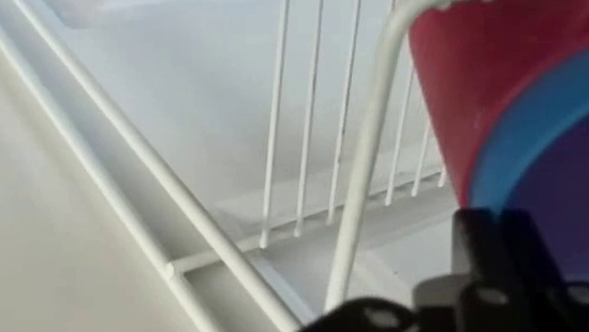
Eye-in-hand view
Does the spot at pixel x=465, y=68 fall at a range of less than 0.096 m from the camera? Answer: no
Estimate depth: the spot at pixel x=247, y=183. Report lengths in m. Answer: approx. 0.310 m
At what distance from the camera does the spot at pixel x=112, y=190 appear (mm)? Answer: approx. 286 mm
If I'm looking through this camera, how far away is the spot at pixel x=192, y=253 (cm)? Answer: approx. 26.6 cm
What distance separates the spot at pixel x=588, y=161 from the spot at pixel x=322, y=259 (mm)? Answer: approx. 111 mm
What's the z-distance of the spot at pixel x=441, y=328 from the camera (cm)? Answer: approx. 12.6 cm
